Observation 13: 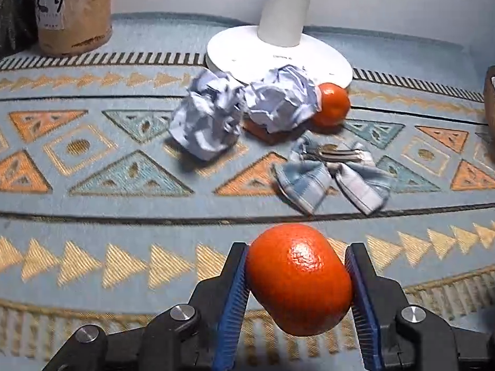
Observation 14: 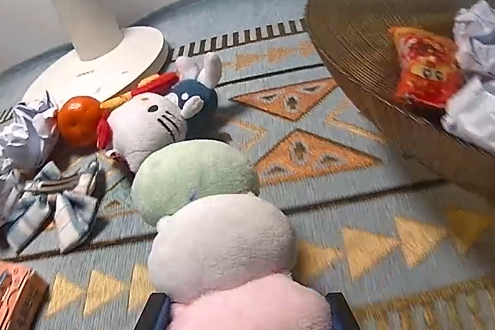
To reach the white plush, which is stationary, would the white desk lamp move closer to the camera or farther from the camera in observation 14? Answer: closer
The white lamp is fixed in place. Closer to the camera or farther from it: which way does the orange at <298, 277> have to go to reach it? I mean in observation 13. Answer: farther
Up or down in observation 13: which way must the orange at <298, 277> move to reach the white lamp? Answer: up
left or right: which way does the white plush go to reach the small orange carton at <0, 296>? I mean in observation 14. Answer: left
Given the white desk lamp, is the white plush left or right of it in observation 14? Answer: right
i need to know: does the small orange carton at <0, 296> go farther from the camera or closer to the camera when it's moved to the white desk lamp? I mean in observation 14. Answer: farther
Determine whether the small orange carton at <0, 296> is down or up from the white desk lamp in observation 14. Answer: down
